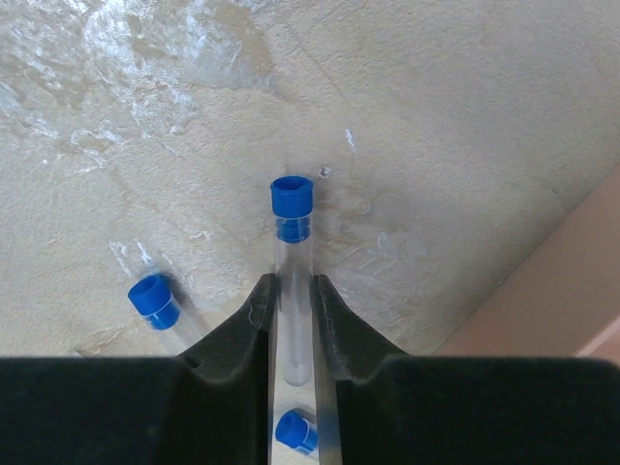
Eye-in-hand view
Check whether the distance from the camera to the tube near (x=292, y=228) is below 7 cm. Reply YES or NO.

NO

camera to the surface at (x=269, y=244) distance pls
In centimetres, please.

Approximately 14.7 cm

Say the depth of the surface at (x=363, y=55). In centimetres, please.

Approximately 12.2 cm

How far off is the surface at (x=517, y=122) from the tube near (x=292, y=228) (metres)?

Approximately 0.079 m

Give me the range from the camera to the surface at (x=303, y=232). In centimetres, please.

Approximately 13.5 cm

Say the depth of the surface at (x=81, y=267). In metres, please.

Approximately 0.145 m

